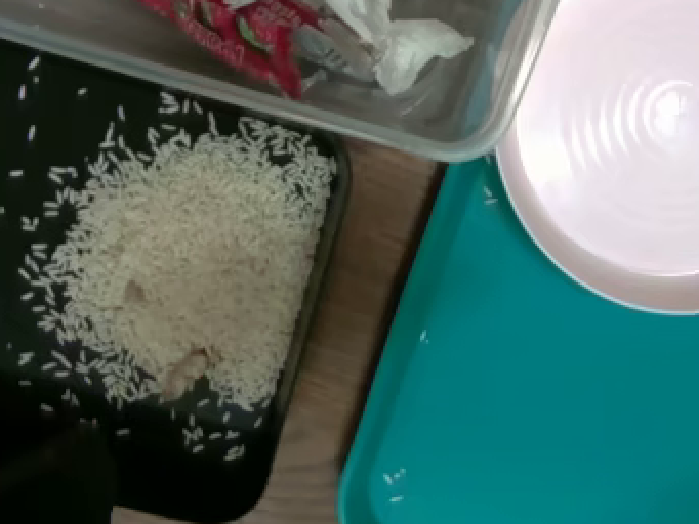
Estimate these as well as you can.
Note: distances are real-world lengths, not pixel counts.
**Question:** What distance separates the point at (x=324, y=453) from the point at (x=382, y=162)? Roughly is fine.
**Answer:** 6 inches

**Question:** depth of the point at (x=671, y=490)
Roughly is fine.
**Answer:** 13 inches

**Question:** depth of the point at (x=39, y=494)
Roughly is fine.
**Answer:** 3 inches

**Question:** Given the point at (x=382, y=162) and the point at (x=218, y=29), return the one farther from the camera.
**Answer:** The point at (x=382, y=162)

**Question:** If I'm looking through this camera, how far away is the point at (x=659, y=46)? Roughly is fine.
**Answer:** 12 inches

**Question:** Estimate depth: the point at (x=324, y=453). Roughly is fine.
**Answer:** 14 inches

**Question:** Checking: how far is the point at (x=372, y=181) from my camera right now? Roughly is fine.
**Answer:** 12 inches

